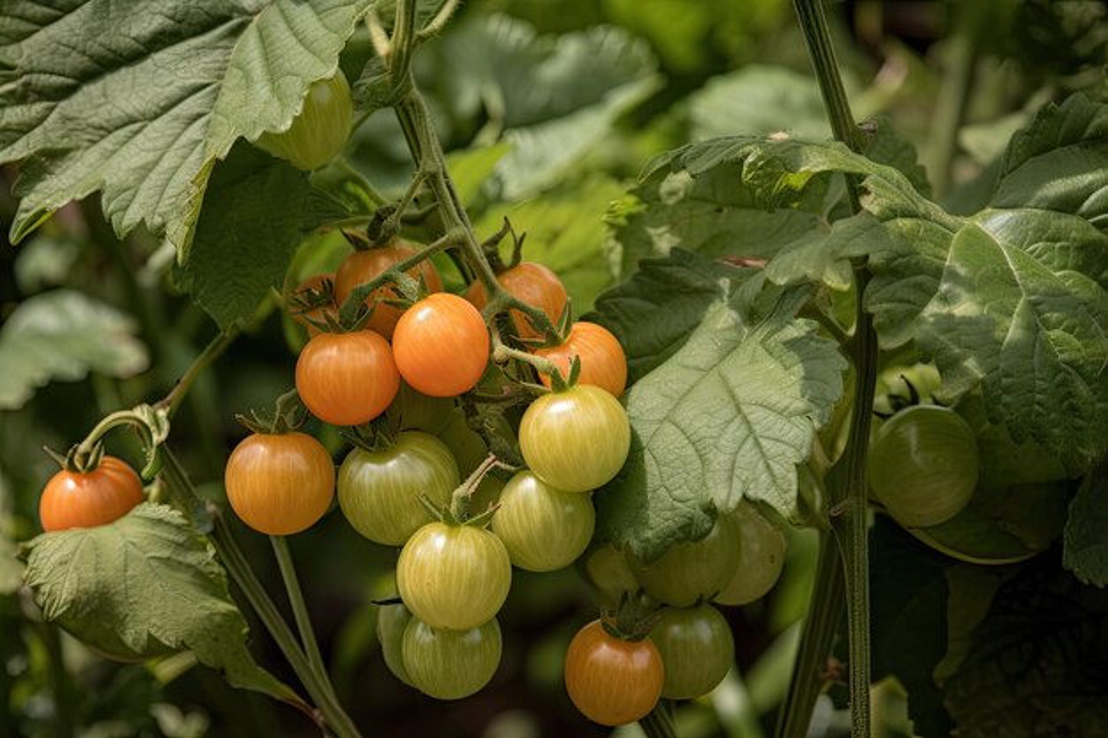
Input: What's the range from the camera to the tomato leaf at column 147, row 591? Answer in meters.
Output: 0.555 m
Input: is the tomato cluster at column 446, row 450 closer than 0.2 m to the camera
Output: nope
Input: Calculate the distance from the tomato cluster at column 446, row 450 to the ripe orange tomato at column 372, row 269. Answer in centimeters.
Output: 5.1 cm
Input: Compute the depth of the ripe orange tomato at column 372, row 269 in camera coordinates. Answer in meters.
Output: 0.546 m
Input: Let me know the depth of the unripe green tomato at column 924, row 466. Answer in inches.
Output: 22.2 in
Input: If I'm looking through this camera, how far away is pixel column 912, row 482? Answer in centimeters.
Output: 56.7 cm
